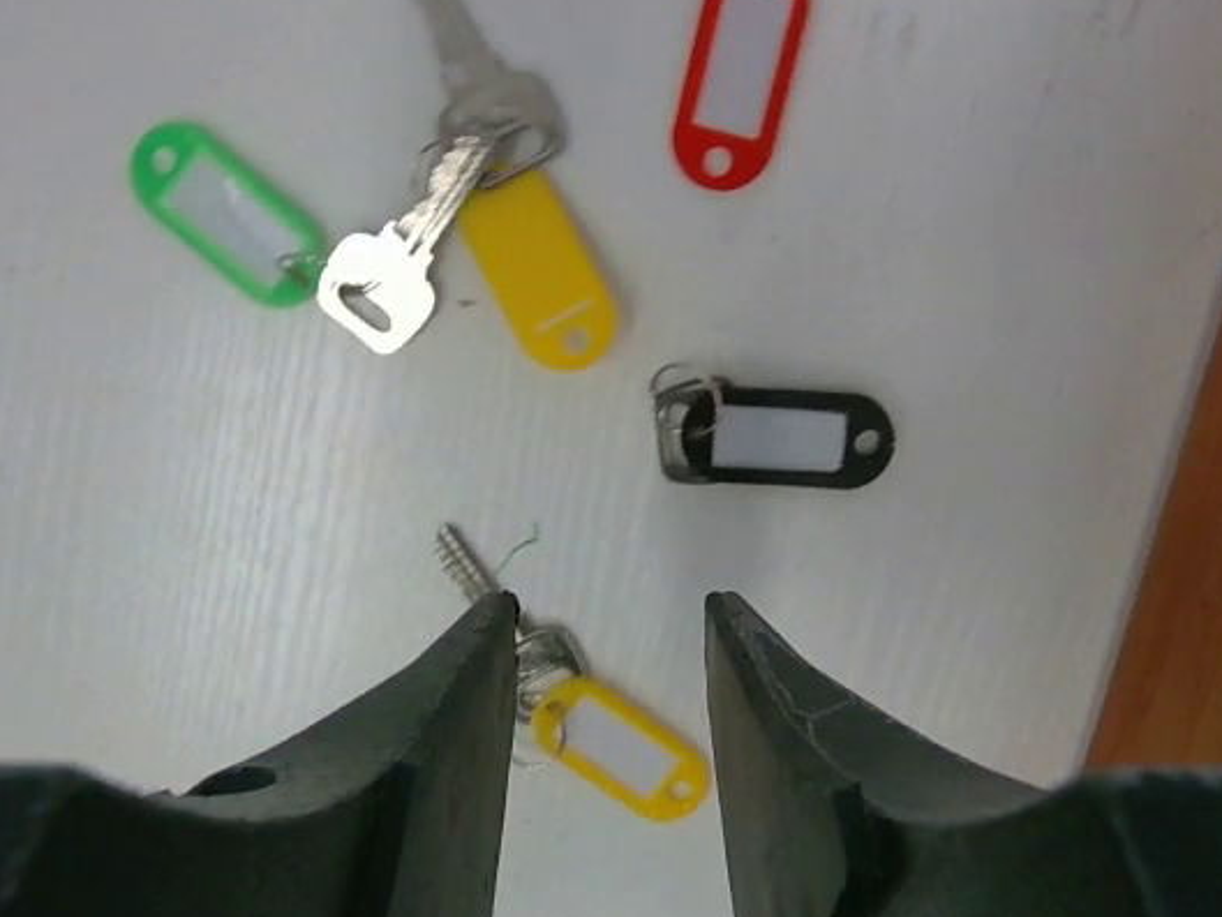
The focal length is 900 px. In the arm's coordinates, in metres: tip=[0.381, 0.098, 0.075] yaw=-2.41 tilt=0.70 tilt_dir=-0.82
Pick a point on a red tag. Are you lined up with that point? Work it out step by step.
Red tag: at (754, 12)
Where the gripper would land if it went straight down: (617, 526)
Error right in the image ≈ 0.029 m
Error up in the image ≈ 0.111 m
Image right, in the arm's axes = (cos(yaw), sin(yaw)) = (cos(-2.41), sin(-2.41)) = (-0.744, -0.668)
Image up, in the arm's axes = (-sin(yaw), cos(yaw)) = (0.668, -0.744)
Move = error right × image right + error up × image up = 0.029 × (-0.744, -0.668) + 0.111 × (0.668, -0.744) = (0.053, -0.102) m
Target = tip + move = (0.381, 0.098) + (0.053, -0.102) = (0.434, -0.004) m
Distance to move = √(0.053² + (-0.102)²) = 0.115 m
Lined up (within 0.02 m)? 0.115 ≥ 0.02, so no
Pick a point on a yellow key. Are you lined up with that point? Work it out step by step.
Yellow key: at (534, 259)
Where the gripper would land if it went straight down: (617, 526)
Error right in the image ≈ -0.017 m
Error up in the image ≈ 0.060 m
Image right, in the arm's axes = (cos(yaw), sin(yaw)) = (cos(-2.41), sin(-2.41)) = (-0.744, -0.668)
Image up, in the arm's axes = (-sin(yaw), cos(yaw)) = (0.668, -0.744)
Move = error right × image right + error up × image up = -0.017 × (-0.744, -0.668) + 0.060 × (0.668, -0.744) = (0.053, -0.033) m
Target = tip + move = (0.381, 0.098) + (0.053, -0.033) = (0.434, 0.065) m
Distance to move = √(0.053² + (-0.033)²) = 0.062 m
Lined up (within 0.02 m)? 0.062 ≥ 0.02, so no
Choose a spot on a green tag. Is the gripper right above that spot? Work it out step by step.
Green tag: at (199, 190)
Where the gripper would land if it went straight down: (617, 526)
Error right in the image ≈ -0.092 m
Error up in the image ≈ 0.076 m
Image right, in the arm's axes = (cos(yaw), sin(yaw)) = (cos(-2.41), sin(-2.41)) = (-0.744, -0.668)
Image up, in the arm's axes = (-sin(yaw), cos(yaw)) = (0.668, -0.744)
Move = error right × image right + error up × image up = -0.092 × (-0.744, -0.668) + 0.076 × (0.668, -0.744) = (0.119, 0.005) m
Target = tip + move = (0.381, 0.098) + (0.119, 0.005) = (0.500, 0.103) m
Distance to move = √(0.119² + 0.005²) = 0.119 m
Lined up (within 0.02 m)? 0.119 ≥ 0.02, so no
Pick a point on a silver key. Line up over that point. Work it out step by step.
Silver key: at (375, 289)
Where the gripper would land if it went straight down: (617, 526)
Error right in the image ≈ -0.053 m
Error up in the image ≈ 0.054 m
Image right, in the arm's axes = (cos(yaw), sin(yaw)) = (cos(-2.41), sin(-2.41)) = (-0.744, -0.668)
Image up, in the arm's axes = (-sin(yaw), cos(yaw)) = (0.668, -0.744)
Move = error right × image right + error up × image up = -0.053 × (-0.744, -0.668) + 0.054 × (0.668, -0.744) = (0.076, -0.005) m
Target = tip + move = (0.381, 0.098) + (0.076, -0.005) = (0.457, 0.093) m
Distance to move = √(0.076² + (-0.005)²) = 0.076 m
Lined up before the move (within 0.02 m)? 0.076 ≥ 0.02, so no
